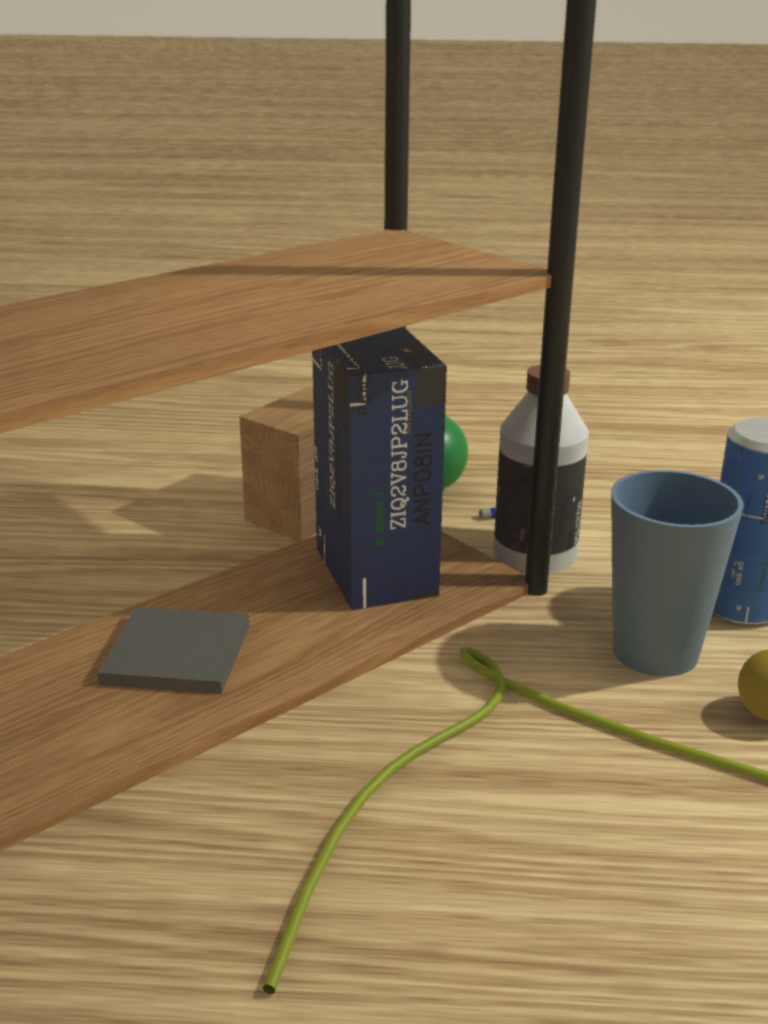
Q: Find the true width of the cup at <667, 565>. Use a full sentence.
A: From the image, the width of the cup at <667, 565> is estimated at 6.6 cm.
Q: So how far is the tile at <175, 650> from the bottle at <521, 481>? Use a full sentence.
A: The vector from the tile at <175, 650> to the bottle at <521, 481> has a length of 26.9 cm.
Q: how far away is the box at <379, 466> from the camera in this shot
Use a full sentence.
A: From the lens, the box at <379, 466> is about 73.6 cm away.
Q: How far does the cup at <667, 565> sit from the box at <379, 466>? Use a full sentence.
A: Taking depth into account, the box at <379, 466> and the cup at <667, 565> are 19.0 cm apart.
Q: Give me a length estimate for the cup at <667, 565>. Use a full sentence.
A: Judging from the image, the cup at <667, 565> is about 12.9 cm long.
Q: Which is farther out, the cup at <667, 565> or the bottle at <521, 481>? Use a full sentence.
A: In this photo, of the cup at <667, 565> and the bottle at <521, 481>, the more distant one is the bottle.
